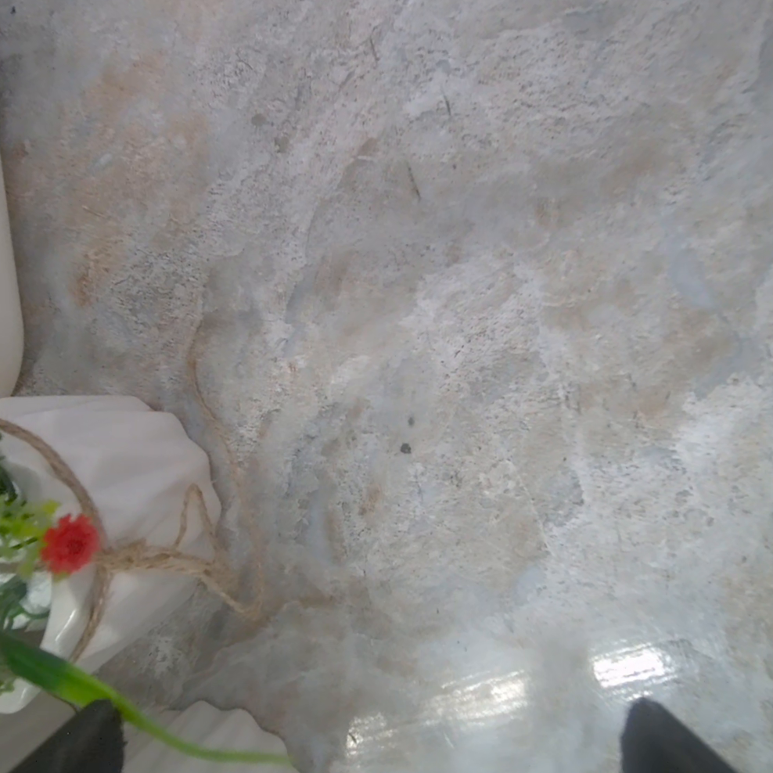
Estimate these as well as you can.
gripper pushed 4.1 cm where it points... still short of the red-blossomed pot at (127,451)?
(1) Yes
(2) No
(1)
